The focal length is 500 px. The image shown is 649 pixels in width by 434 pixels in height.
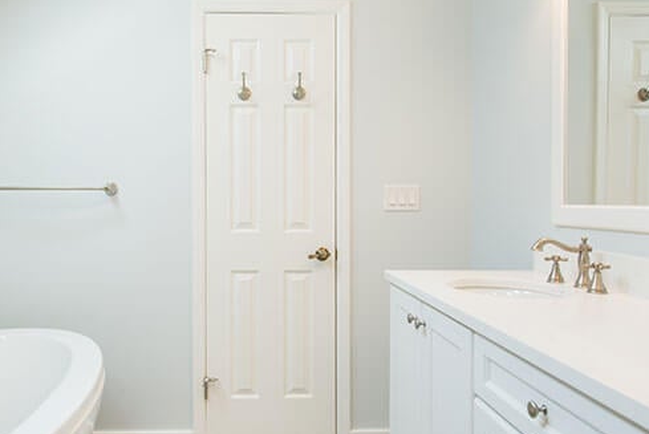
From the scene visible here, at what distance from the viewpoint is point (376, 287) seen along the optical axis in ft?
7.86

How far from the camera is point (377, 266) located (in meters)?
2.39

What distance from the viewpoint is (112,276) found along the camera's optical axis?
2168 mm

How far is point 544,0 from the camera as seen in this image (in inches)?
74.2

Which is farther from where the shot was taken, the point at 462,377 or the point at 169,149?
the point at 169,149

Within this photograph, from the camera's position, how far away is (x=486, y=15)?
227 centimetres

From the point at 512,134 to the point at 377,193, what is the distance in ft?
1.99

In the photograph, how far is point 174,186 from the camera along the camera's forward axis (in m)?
2.20

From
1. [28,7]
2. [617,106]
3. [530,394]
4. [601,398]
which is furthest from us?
[28,7]

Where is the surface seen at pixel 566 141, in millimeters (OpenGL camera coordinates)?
(771, 258, -1788)

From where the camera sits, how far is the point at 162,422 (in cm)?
226

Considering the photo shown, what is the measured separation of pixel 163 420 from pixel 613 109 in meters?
2.12

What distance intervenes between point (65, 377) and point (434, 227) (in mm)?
1672

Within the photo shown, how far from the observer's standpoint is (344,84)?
7.56 ft

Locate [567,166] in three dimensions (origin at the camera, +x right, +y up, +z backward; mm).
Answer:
(771, 174, -1784)

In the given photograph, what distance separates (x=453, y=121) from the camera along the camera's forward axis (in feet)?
7.95

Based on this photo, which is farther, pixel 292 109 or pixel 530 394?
pixel 292 109

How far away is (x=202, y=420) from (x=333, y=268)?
918 millimetres

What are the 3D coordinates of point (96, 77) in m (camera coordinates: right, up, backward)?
(-1.04, 0.63, -2.10)

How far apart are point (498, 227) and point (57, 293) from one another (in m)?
1.94

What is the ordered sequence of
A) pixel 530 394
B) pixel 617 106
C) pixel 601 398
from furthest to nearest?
pixel 617 106
pixel 530 394
pixel 601 398

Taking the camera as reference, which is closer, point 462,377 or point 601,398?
point 601,398

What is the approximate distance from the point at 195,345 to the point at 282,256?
0.57m
